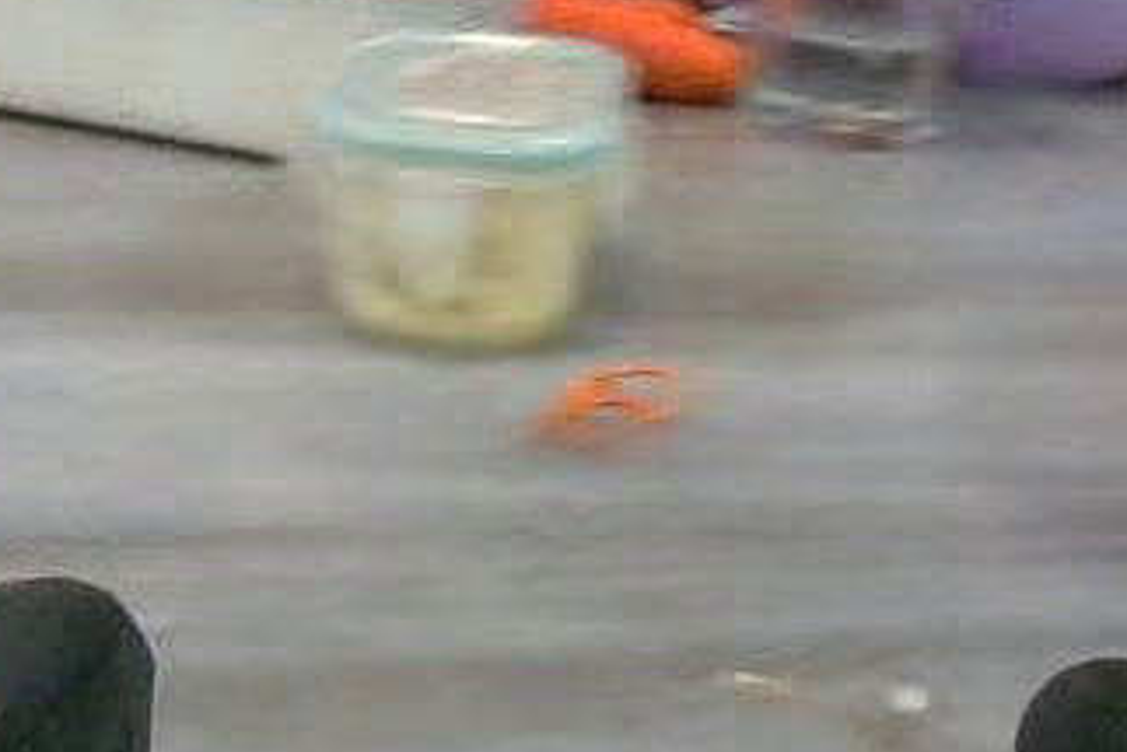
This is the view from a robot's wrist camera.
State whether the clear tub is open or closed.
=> The tub is closed, with its lid on.
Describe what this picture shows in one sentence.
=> A blurry view of a grey, wood-like surface holding a clear tub with a pale blue lid, a small orange object and other items at the back, with two dark gripper tips at the bottom corners.
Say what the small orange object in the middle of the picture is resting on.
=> It is resting on the grey, streaky surface.
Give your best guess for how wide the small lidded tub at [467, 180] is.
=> My estimate is 65 mm.
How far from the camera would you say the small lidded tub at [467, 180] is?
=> 269 mm or so.
